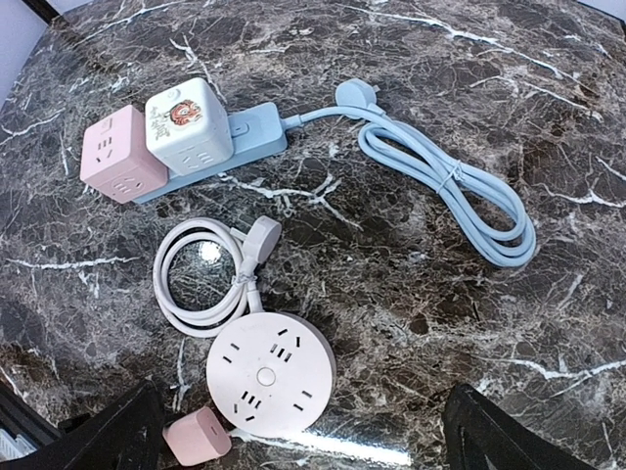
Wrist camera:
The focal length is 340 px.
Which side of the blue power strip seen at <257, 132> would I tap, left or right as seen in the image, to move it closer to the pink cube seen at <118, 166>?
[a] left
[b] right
b
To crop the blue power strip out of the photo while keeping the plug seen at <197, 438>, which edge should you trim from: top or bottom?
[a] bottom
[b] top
b
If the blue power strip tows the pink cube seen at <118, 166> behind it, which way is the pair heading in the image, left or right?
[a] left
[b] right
b
